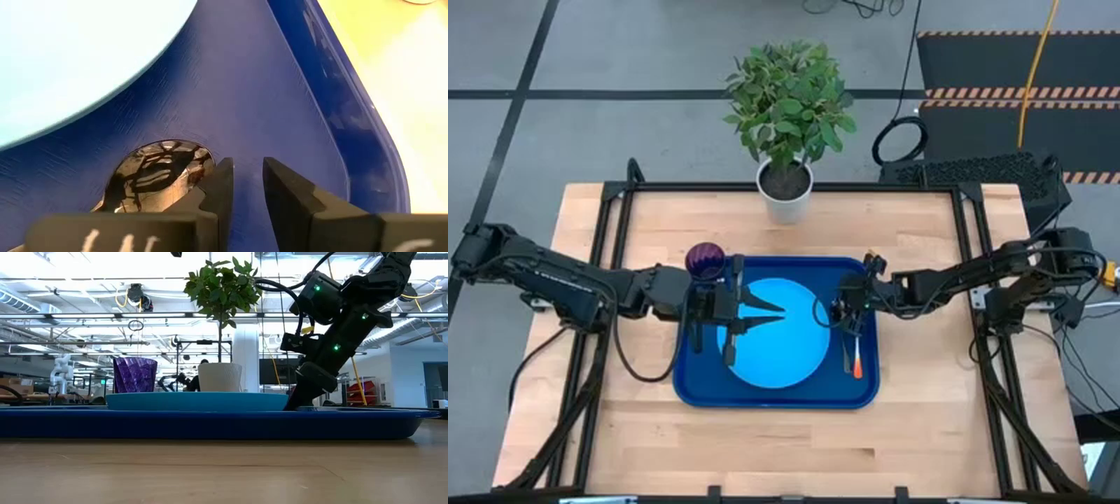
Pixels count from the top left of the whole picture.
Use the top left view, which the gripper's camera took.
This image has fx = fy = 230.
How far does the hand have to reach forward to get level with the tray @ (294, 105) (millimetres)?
46 mm from the fingertips.
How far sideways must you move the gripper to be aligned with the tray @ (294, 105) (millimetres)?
Best guess: 34 mm right.
